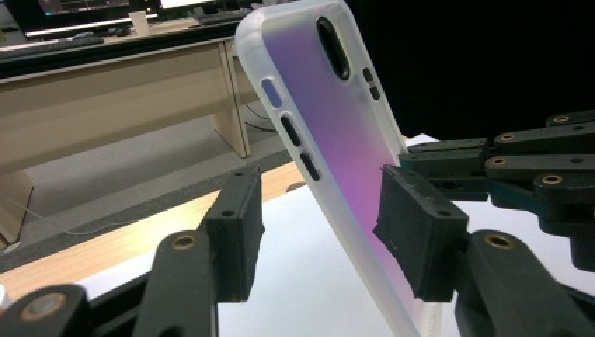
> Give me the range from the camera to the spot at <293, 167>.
The spot at <293, 167> appears at a camera distance of 53.7 cm.
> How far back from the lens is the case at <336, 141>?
The case at <336, 141> is at a depth of 11.5 cm.
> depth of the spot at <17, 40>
The photo places the spot at <17, 40> at a depth of 145.3 cm.
